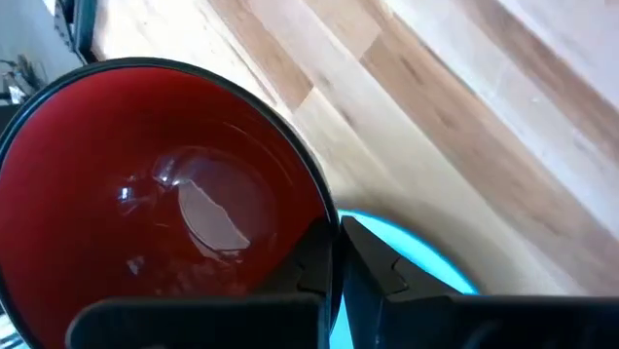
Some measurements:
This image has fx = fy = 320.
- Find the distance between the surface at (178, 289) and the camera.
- About 5.2 in.
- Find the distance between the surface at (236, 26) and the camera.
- About 12.4 in.
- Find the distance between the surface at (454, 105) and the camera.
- About 8.3 in.
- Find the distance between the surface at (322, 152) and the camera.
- About 11.4 in.
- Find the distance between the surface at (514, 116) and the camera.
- About 7.5 in.
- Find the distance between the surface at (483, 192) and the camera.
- About 8.4 in.
